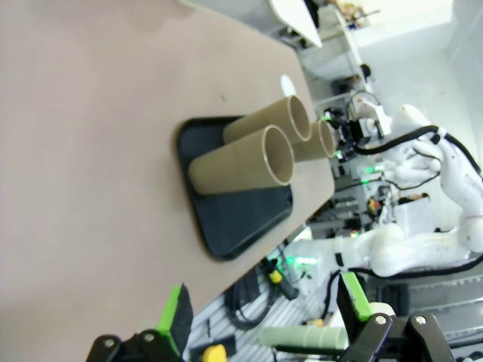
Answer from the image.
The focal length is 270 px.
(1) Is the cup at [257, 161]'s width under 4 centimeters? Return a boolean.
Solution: False
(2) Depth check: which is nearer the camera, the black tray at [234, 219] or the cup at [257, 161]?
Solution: The cup
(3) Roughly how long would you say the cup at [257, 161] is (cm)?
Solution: 16.9 centimeters
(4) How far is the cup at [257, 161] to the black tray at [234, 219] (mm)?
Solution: 196 millimeters
